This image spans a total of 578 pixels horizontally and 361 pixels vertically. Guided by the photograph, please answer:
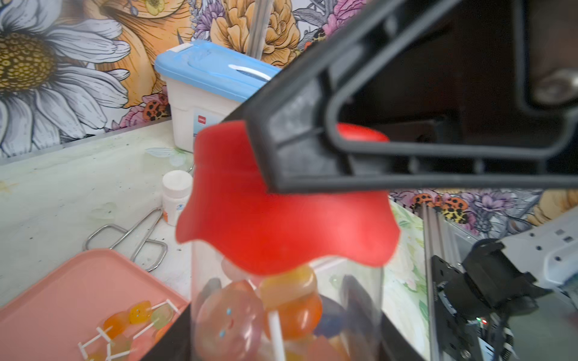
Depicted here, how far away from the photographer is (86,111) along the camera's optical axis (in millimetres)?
421

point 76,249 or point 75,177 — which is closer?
point 76,249

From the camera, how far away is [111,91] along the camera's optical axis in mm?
440

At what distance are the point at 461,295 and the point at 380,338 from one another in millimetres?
432

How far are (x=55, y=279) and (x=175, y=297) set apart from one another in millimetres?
136

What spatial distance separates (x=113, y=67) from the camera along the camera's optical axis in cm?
42.1

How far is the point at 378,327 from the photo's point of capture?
0.217 ft

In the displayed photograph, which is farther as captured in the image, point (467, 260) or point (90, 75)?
point (90, 75)

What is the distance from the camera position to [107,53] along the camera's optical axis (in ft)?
1.316

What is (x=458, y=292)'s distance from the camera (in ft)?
1.180

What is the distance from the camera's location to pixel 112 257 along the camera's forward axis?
276 mm

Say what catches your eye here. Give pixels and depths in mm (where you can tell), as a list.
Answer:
- clear jar [359,300]
- small white bottle [175,193]: 297 mm
- red lid [281,225]

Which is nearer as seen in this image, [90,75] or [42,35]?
[42,35]

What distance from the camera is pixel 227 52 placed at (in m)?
0.505

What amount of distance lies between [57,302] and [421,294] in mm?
560

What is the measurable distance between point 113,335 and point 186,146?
335 mm

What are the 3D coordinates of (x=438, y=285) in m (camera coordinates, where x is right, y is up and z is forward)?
(0.317, -0.211, 0.411)

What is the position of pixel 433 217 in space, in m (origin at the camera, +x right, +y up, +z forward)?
(0.449, -0.119, 0.605)
